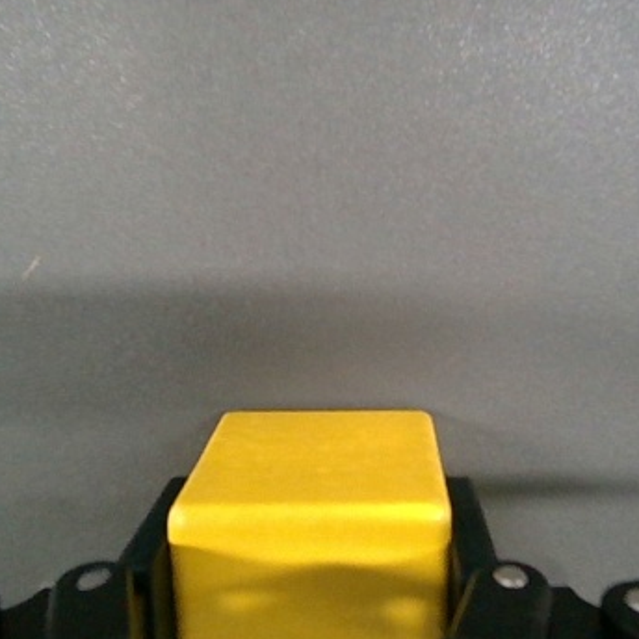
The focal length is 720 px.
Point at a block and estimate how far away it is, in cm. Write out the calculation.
Location: (311, 539)
Endpoints: (171, 561), (450, 561)
Span in the image = 450 - 171 = 279 px
Actual span ≈ 4.8 cm
Distance = focal length × actual span / span in the image = 720 × 4.8 / 279 = 12.4 cm
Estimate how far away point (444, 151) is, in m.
0.166
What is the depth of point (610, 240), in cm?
16.8
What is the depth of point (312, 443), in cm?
15.0
